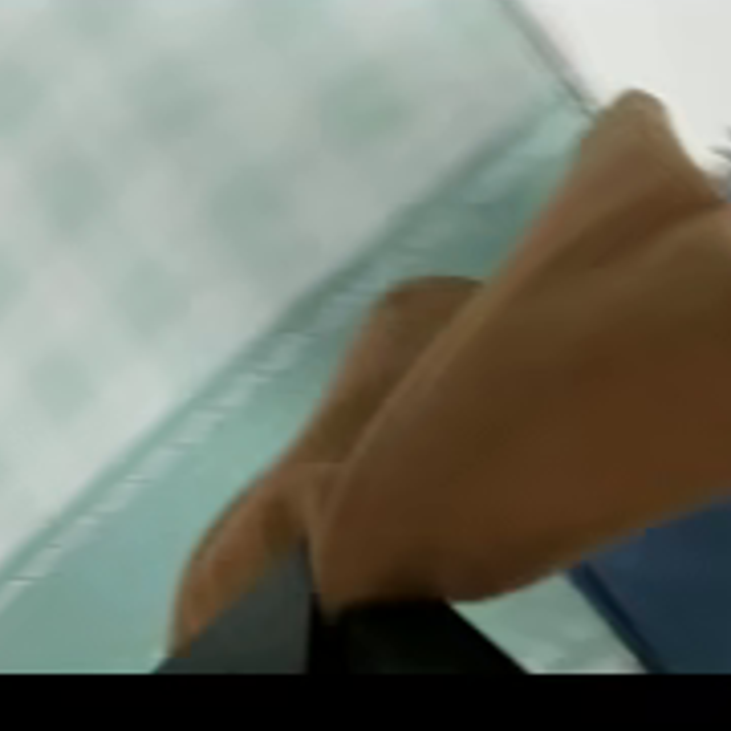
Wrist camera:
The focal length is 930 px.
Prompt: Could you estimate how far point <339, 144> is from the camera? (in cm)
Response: 52.3 cm

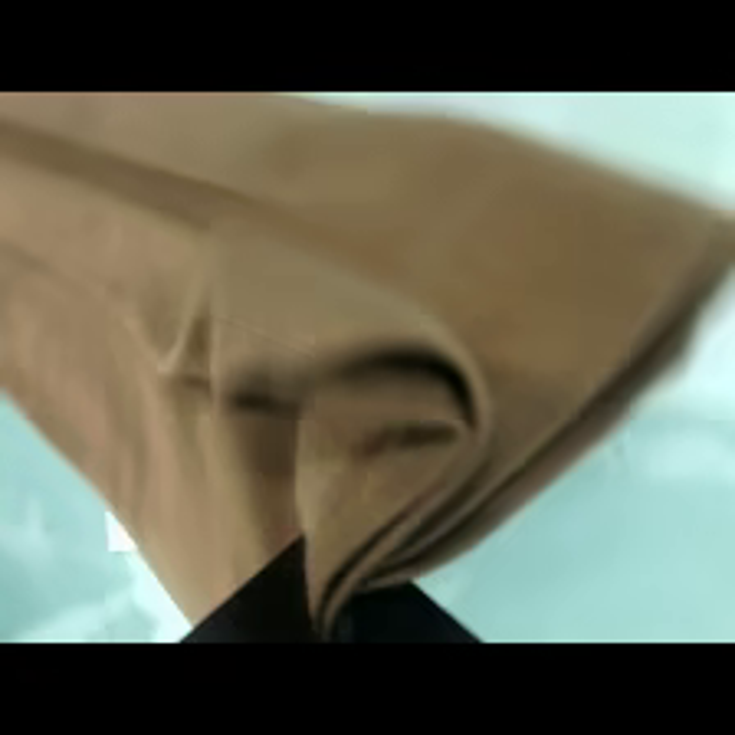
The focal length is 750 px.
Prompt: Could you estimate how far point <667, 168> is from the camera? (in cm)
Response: 21.4 cm

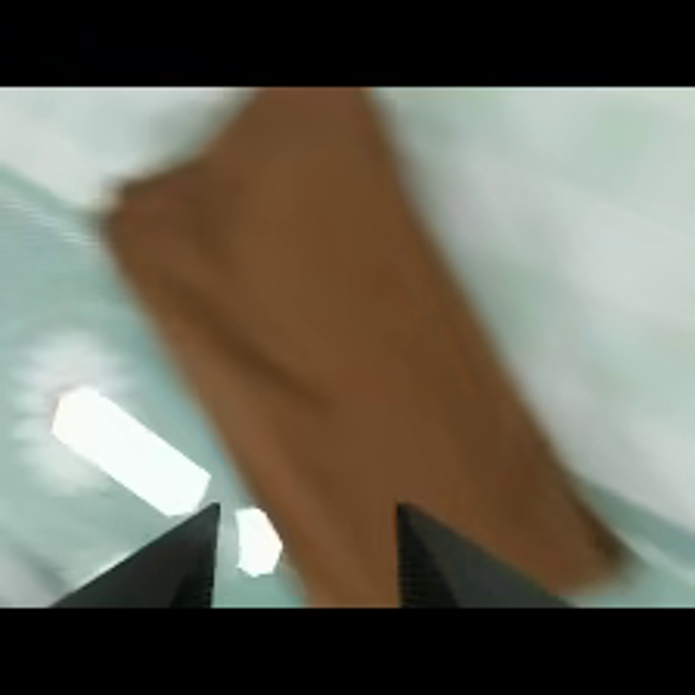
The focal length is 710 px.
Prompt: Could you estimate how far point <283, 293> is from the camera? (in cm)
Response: 39.3 cm

